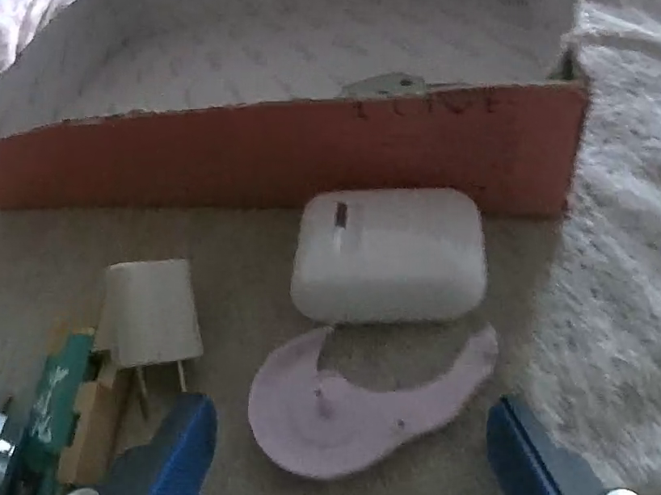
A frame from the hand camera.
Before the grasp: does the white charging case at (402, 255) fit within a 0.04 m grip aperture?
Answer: no
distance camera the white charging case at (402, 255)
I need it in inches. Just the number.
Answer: 5.2
